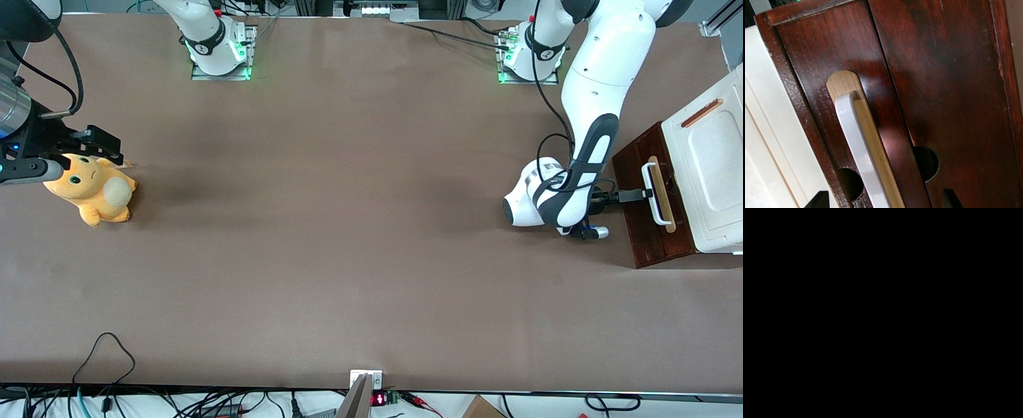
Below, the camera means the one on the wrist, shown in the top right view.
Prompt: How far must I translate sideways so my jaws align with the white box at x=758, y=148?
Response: 4.9 inches left.

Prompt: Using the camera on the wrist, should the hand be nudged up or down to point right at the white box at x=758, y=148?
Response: Up.

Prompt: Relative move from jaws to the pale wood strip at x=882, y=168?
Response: 0.1 inches left, 0.2 inches up and 0.8 inches forward.

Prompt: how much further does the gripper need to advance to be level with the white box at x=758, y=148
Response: 1.1 inches.

